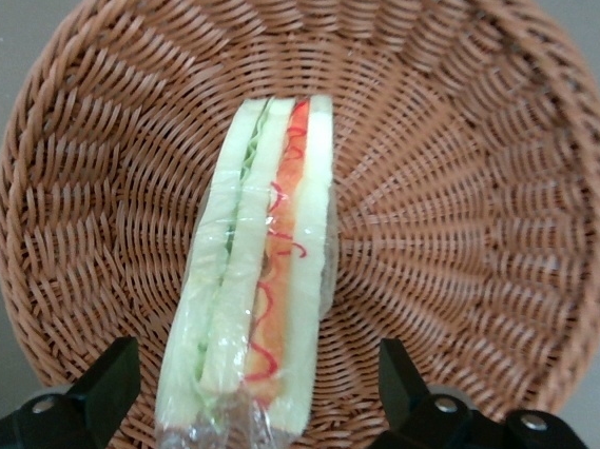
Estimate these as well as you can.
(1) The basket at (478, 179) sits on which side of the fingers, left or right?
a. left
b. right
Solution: b
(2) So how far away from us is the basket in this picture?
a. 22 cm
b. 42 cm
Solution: a
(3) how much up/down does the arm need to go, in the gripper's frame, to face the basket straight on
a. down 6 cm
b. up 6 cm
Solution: b
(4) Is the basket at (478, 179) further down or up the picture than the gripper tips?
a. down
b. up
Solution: b
